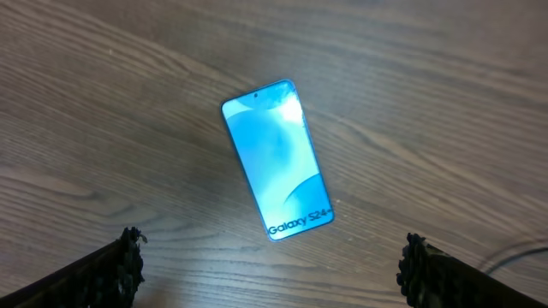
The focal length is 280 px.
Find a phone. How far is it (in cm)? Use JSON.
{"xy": [263, 115], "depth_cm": 27.4}
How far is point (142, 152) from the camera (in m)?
0.281
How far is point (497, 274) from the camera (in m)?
0.337
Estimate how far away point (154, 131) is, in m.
0.278
